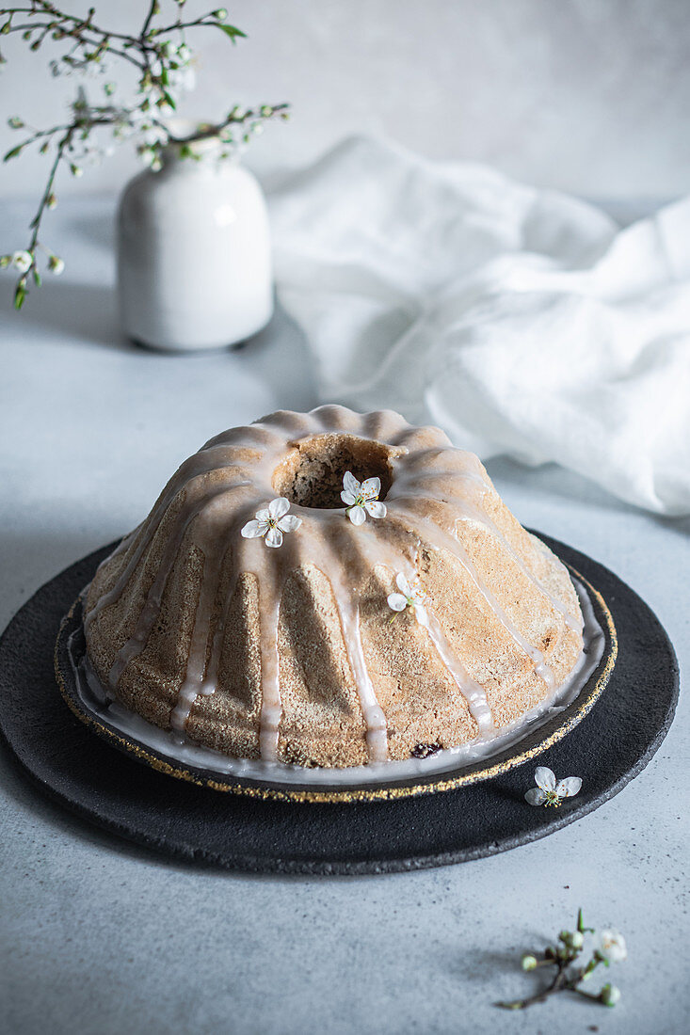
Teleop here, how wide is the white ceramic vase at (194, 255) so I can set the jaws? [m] Around 0.104 m.
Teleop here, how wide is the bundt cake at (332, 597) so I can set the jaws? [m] Around 0.203 m.
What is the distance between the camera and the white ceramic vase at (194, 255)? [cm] Around 110.0 cm.
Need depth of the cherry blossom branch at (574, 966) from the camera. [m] Around 0.620 m.
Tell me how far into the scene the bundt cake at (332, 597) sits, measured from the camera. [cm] Around 67.1 cm.
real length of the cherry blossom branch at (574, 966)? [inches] Around 2.1 in.
